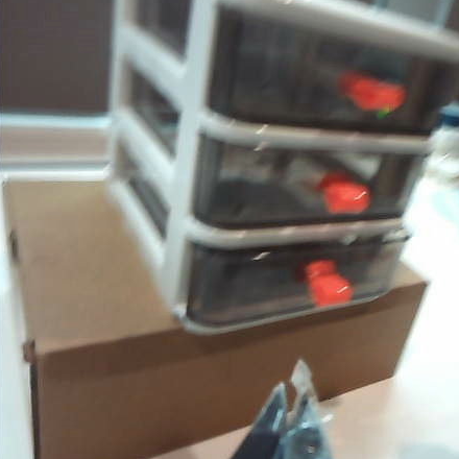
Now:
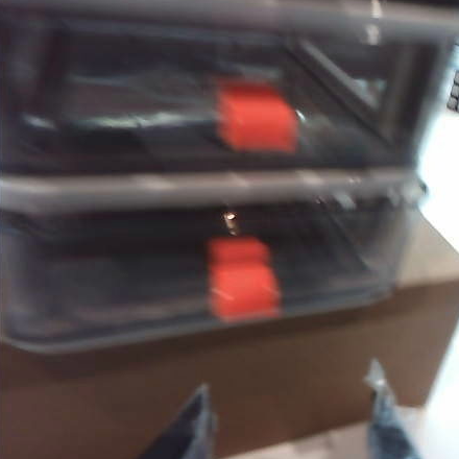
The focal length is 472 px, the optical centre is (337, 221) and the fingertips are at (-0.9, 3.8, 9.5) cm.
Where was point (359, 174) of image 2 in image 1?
[375, 223]
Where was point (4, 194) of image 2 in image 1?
[218, 238]
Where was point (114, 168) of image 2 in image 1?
[267, 223]
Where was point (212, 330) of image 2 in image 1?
[298, 316]
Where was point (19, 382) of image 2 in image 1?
[183, 355]
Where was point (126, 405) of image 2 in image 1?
[236, 372]
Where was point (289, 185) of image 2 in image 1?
[344, 230]
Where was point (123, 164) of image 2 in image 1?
[272, 220]
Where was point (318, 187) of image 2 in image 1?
[357, 230]
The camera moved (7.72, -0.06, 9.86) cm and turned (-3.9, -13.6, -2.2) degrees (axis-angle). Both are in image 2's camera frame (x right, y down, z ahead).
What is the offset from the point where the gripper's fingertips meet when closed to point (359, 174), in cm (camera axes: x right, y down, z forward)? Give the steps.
In image 1: (375, 223)
Lens distortion: small
Without the rotation = (375, 223) rotated by (3.9, 13.6, 2.2) degrees = (493, 194)
Disparity in x = 493 - 359 = 134 px
Pixels from centre = 493 - 337 = 156 px
Depth = (focal length · move right - pixels from centre · move ahead) / disparity = (472 · 7.72 - 156 · 9.86) / 134 = (3643.84 - 1538.16) / 134 = 2105.68 / 134 = 15.7 cm
Right of the camera = (x - centre x) · depth / focal length = (359 - 337) · 15.7 / 472 = 0.7 cm
Down from the camera = (y - centre y) · depth / focal length = (174 - 221) · 15.7 / 472 = -1.6 cm
From the fingertips = (right, down, depth) - fingertips = (0.7, -1.6, 15.7) - (-0.9, 3.8, 9.5) = (1.6, -5.4, 6.2) cm
Would closing now pinch that exact spot? no
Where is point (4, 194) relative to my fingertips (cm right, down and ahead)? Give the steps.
In image 1: (218, 238)
Lens distortion: small
Without the rotation = (218, 238) rotated by (3.9, 13.6, 2.2) degrees = (333, 203)
Disparity in x = 333 - 4 = 329 px
Pixels from centre = 333 - 337 = -4 px
Depth = (focal length · move right - pixels from centre · move ahead) / disparity = (472 · 7.72 - (-4) · 9.86) / 329 = (3643.84 - (-39.44)) / 329 = 3683.28 / 329 = 11.2 cm
Right of the camera = (x - centre x) · depth / focal length = (4 - 337) · 11.2 / 472 = -7.9 cm
Down from the camera = (y - centre y) · depth / focal length = (194 - 221) · 11.2 / 472 = -0.6 cm
From the fingertips = (right, down, depth) - fingertips = (-7.9, -0.6, 11.2) - (-0.9, 3.8, 9.5) = (-7.0, -4.4, 1.7) cm
Would closing now pinch that exact spot? no
